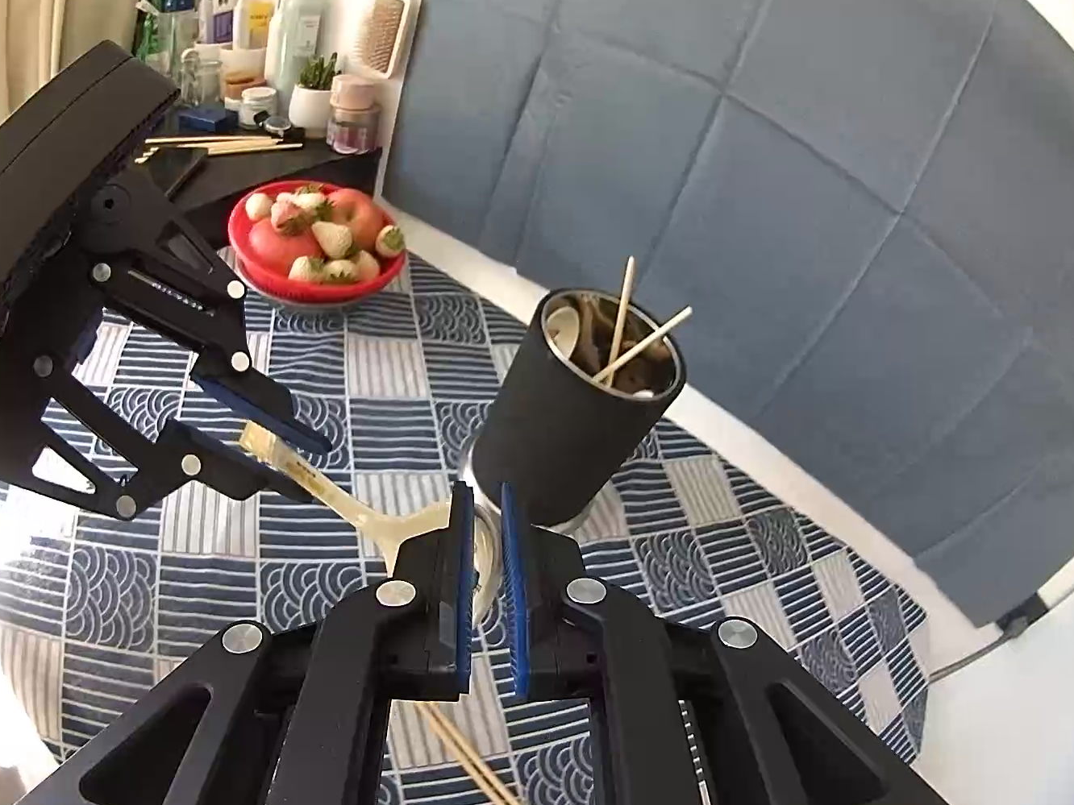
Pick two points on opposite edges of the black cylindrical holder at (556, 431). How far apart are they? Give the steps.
Real span ≈ 9.8 cm
Opposite edges: (506, 374), (638, 443)
Span in the image = sqrt((638 - 506)^2 + (443 - 374)^2) = 149 px
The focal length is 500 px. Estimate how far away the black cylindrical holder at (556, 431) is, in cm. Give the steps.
Distance = focal length * real span / span in the image = 500 * 9.8 / 149 = 32.9 cm
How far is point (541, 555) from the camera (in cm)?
9.3
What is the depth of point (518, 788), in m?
0.233
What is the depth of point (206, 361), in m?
0.162
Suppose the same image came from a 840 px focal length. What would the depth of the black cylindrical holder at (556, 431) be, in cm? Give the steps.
Distance = focal length * real span / span in the image = 840 * 9.8 / 149 = 55.2 cm
